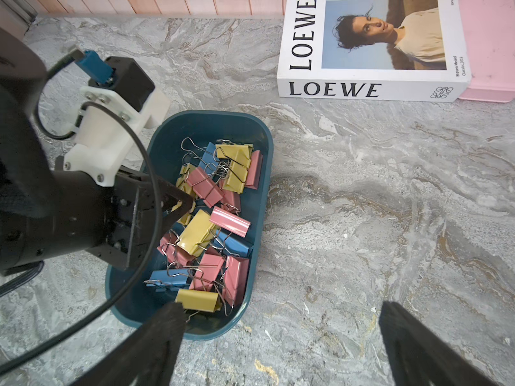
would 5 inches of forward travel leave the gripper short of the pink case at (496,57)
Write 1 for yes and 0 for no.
1
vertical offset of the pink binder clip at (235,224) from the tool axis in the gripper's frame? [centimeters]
The gripper should go 7.1 centimeters down.
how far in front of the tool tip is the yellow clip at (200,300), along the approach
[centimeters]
11.2 centimeters more.
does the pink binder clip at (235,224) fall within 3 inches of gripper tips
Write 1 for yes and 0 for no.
0
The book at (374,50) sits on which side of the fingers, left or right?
Right, no doubt.
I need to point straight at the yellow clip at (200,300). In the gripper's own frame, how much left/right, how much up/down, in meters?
Go 0.100 meters left and 0.136 meters down.
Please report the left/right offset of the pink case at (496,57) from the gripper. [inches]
It's 12.2 inches right.
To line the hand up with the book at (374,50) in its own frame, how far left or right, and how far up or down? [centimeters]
The gripper should go 13.5 centimeters right and 12.0 centimeters up.
